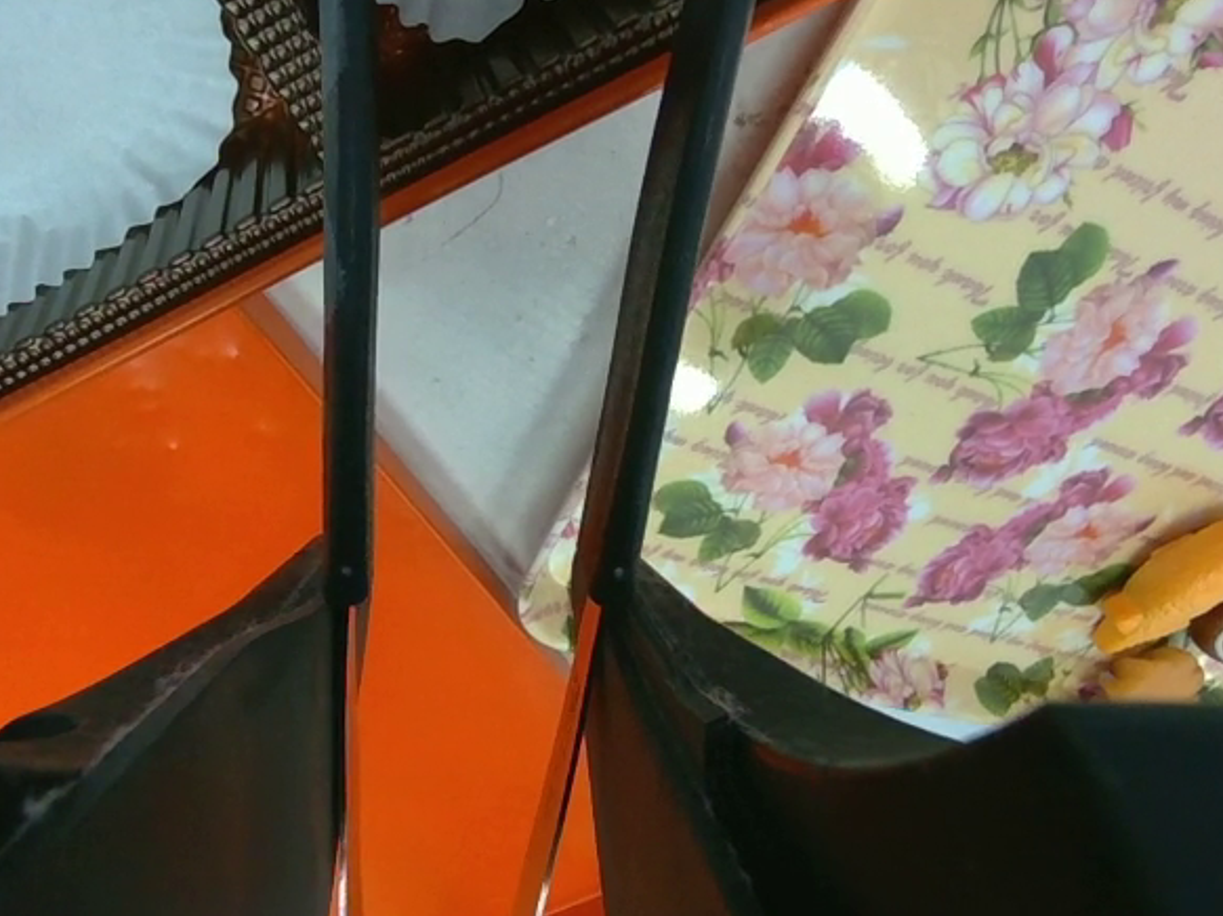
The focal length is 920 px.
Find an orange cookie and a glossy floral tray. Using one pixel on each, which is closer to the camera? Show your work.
Orange cookie: pixel (1217, 559), depth ≈ 26.0 cm
Glossy floral tray: pixel (1032, 343), depth ≈ 22.3 cm
Compare the depths: 22.3 < 26.0
Closer to the camera: glossy floral tray
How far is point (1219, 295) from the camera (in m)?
0.221
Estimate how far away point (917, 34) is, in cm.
17.5
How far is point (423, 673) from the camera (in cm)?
27.4
